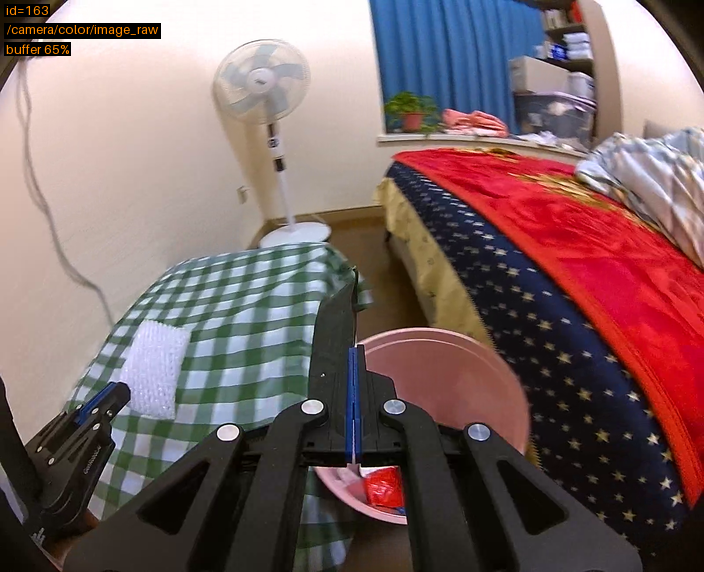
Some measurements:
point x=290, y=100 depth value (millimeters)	1002
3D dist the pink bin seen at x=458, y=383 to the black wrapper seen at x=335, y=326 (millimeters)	289
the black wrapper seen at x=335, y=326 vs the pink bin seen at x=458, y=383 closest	black wrapper
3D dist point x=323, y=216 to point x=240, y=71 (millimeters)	976
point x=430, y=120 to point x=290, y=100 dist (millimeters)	1030
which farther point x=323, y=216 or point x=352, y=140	point x=323, y=216
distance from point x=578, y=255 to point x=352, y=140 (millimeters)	1414
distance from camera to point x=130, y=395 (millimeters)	161
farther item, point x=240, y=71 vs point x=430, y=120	point x=430, y=120
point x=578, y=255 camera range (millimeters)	222
